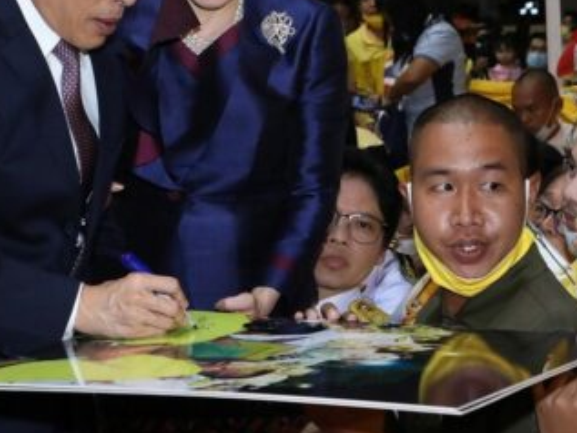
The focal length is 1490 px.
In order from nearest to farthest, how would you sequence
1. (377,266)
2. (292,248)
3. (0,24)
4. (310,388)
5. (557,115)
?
(310,388) → (0,24) → (292,248) → (377,266) → (557,115)

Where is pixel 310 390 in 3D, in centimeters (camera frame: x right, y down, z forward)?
(3, 24, 206)

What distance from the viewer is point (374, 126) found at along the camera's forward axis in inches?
354

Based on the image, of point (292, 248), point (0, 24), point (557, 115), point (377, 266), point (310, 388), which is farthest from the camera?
point (557, 115)

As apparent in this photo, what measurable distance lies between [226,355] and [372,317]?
1.40 meters

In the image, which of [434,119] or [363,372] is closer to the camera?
[363,372]

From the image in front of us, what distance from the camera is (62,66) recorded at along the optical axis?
9.09 ft

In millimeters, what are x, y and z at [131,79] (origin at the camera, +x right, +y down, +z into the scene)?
(-346, -304, 3277)

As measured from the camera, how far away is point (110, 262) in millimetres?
3276

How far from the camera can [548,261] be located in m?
3.03

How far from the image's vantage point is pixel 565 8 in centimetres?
2951

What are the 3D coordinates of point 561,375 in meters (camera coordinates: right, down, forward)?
(0.45, 0.26, 2.48)

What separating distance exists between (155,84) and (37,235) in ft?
2.21

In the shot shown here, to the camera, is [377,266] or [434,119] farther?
[377,266]

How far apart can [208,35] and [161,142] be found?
0.27 m

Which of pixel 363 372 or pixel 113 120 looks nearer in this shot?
pixel 363 372

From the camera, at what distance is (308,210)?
10.8 feet

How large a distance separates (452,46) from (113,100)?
20.9 ft

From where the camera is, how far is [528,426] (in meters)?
2.70

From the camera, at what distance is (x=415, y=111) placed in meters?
9.10

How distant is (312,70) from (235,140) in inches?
9.4

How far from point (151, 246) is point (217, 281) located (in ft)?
0.63

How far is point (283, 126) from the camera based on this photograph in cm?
332
